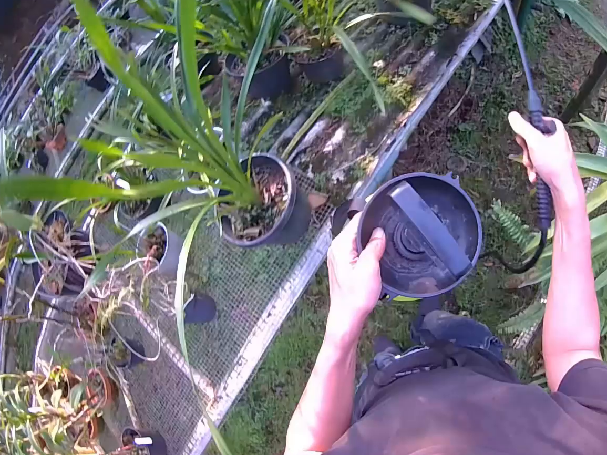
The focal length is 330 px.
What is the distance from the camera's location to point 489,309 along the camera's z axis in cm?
127.6

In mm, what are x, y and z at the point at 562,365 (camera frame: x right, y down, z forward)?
(309, 184, 281)

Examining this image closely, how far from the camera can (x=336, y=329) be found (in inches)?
13.78

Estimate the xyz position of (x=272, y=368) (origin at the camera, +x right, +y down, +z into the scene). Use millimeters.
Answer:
(-176, 656, 1429)

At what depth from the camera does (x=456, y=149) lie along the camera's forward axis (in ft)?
4.475

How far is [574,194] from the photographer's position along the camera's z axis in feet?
0.876

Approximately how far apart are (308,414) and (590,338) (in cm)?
37.8

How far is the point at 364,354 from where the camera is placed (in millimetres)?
1400

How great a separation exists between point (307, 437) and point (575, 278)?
39.6 cm

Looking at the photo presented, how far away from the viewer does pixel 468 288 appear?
4.273 ft

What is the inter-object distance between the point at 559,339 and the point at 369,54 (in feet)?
3.166

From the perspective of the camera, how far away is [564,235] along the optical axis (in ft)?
0.956

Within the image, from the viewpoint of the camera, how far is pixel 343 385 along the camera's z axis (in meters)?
0.369

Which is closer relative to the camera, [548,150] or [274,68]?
[548,150]

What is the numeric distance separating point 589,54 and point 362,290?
228.6 cm

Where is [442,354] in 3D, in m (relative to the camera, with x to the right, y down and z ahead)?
(0.214, 0.209, 0.459)

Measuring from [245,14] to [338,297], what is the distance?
0.694m

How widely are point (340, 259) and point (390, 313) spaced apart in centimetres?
111.6

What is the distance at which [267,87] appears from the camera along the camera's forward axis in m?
1.006
